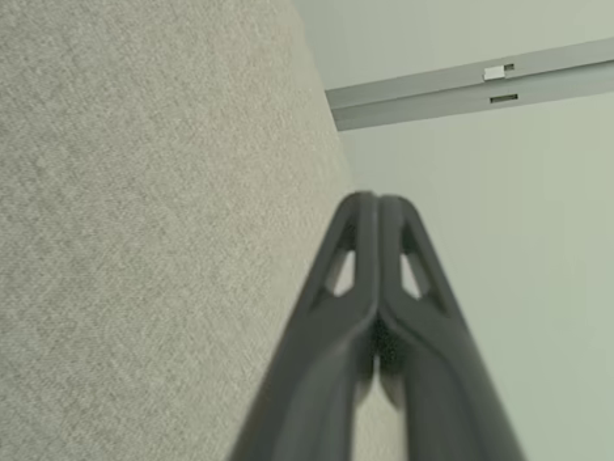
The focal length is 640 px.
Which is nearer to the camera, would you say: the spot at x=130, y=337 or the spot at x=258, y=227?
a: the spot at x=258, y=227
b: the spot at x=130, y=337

b: the spot at x=130, y=337

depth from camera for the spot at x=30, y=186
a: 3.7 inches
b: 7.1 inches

b: 7.1 inches

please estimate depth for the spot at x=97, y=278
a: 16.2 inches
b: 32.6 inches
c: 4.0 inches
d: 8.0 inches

d: 8.0 inches

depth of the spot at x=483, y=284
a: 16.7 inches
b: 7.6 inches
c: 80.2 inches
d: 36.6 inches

d: 36.6 inches

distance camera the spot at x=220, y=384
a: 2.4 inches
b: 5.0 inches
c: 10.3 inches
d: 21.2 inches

c: 10.3 inches

